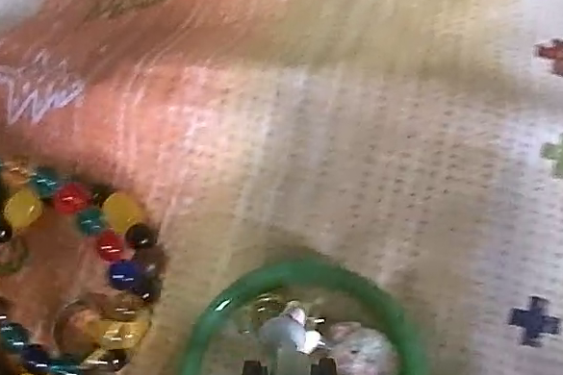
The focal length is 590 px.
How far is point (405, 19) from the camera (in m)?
0.220
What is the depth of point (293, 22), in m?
0.218
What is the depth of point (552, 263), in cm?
17.6
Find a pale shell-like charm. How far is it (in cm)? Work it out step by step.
Pixel: (366, 357)
Edges: (327, 353), (396, 353)
Span in pixels = 396 - 327 = 69 px
Real span ≈ 2.0 cm
Depth = focal length * real span / span in pixels = 590 * 2.0 / 69 = 17.1 cm
